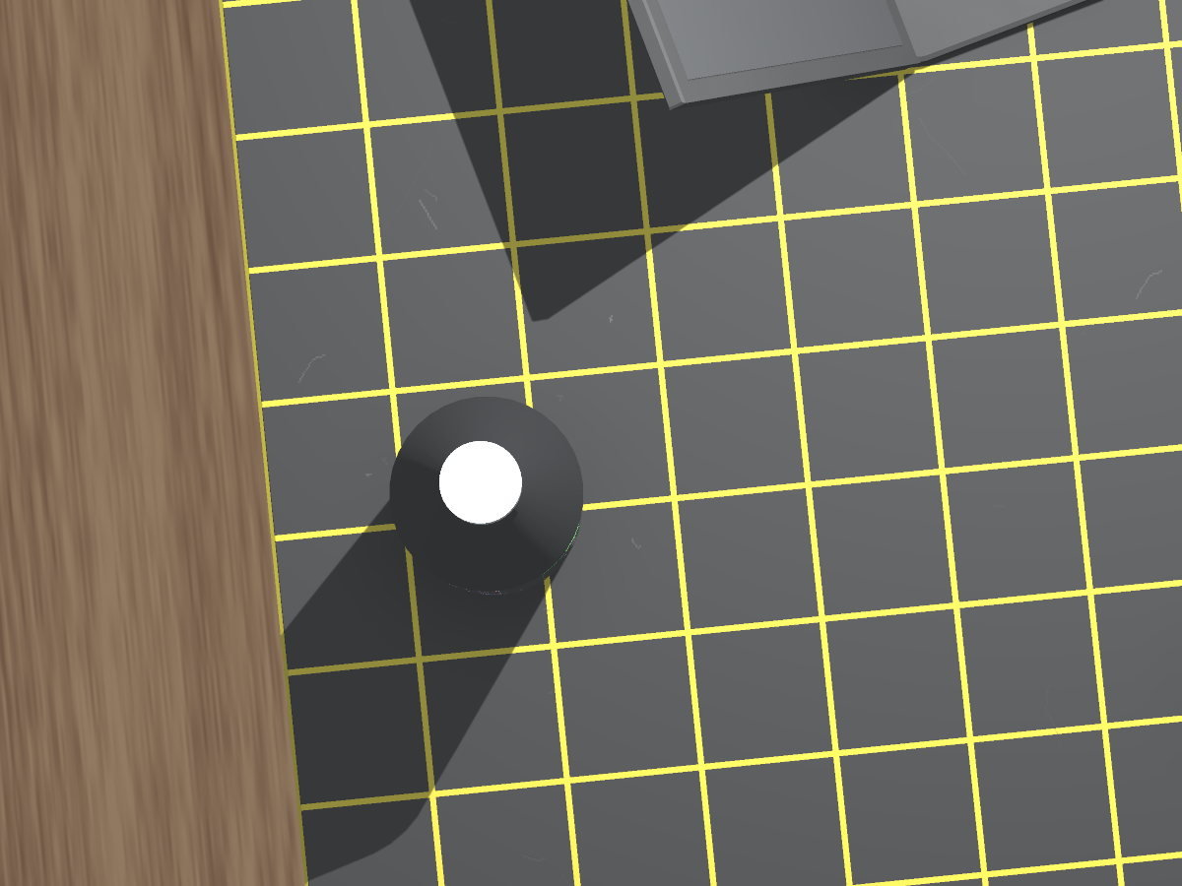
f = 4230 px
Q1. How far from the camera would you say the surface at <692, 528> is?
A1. 1.84 metres.

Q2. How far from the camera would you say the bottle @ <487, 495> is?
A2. 1.54 metres.

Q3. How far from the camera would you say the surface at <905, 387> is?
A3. 1.84 metres.

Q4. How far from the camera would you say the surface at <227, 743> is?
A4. 2.67 metres.

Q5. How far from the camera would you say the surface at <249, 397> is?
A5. 2.68 metres.

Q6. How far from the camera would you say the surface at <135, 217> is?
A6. 2.69 metres.

